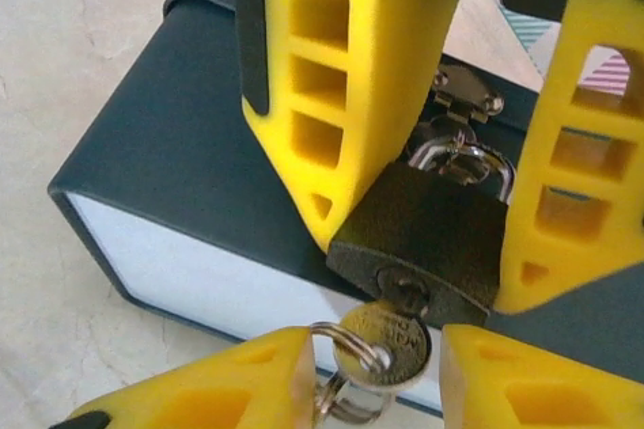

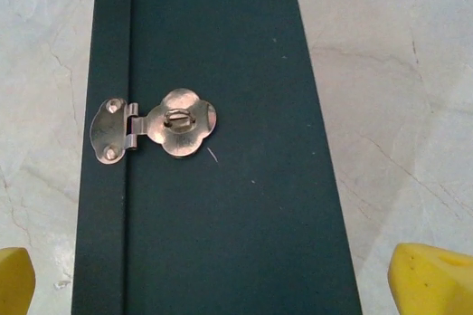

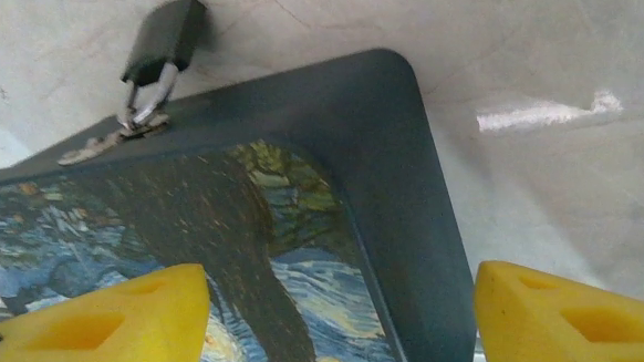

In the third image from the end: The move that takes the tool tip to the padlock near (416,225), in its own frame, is 0.007 m right, 0.016 m up and 0.017 m forward.
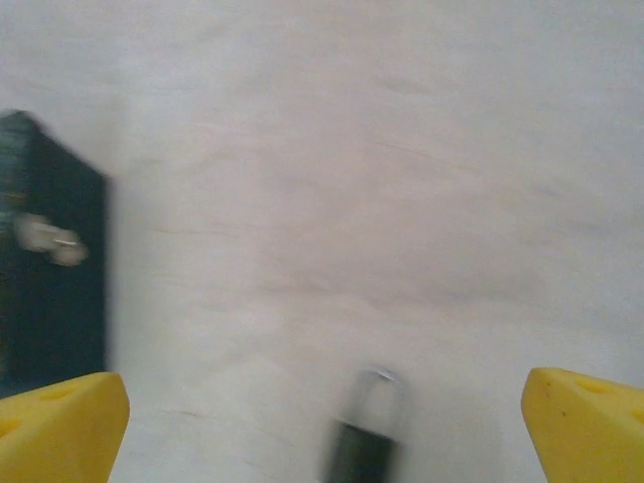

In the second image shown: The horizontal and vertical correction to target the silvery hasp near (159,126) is 0.016 m left and 0.024 m up.
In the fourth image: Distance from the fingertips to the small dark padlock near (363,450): 0.121 m.
